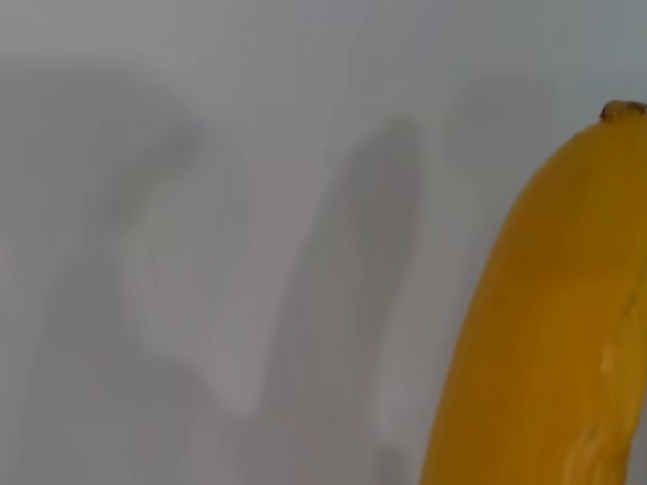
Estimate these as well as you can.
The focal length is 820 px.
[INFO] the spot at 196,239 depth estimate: 27.4 centimeters
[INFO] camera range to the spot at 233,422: 27.5 centimeters
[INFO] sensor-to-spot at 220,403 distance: 27.4 centimeters
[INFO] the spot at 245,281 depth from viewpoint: 27.7 centimeters
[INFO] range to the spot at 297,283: 28.0 centimeters
